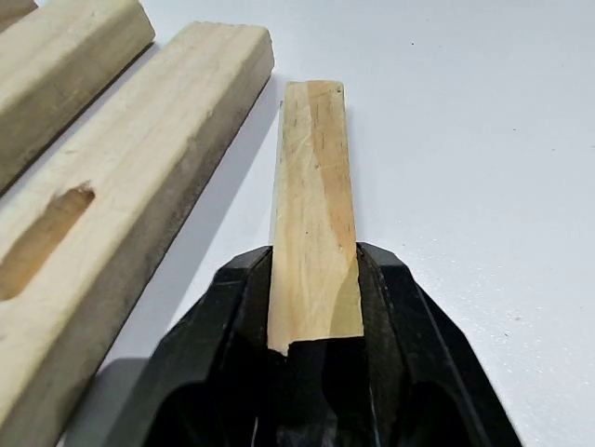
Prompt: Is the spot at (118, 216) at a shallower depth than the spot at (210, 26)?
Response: yep

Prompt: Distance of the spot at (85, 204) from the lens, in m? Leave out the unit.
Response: 0.097

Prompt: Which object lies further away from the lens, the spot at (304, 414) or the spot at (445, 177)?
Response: spot at (445, 177)

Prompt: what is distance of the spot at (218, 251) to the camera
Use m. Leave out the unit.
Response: 0.111

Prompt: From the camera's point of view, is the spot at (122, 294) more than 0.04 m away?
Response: yep

